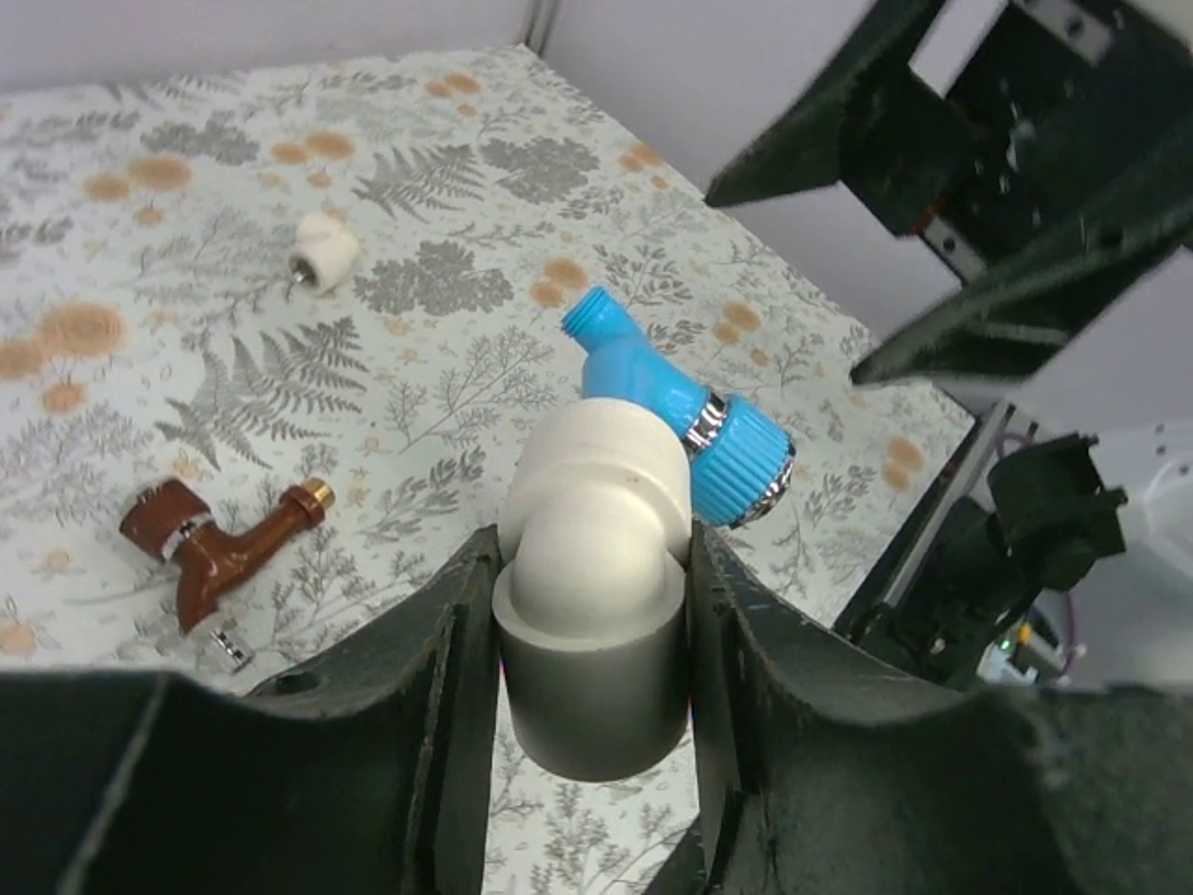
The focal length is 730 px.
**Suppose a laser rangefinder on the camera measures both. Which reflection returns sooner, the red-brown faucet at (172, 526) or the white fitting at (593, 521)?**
the white fitting

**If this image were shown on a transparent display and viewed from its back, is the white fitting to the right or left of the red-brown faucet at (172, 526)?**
left

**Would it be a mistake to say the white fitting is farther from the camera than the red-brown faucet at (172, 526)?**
yes

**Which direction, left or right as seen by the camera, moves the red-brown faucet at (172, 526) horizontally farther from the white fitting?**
left

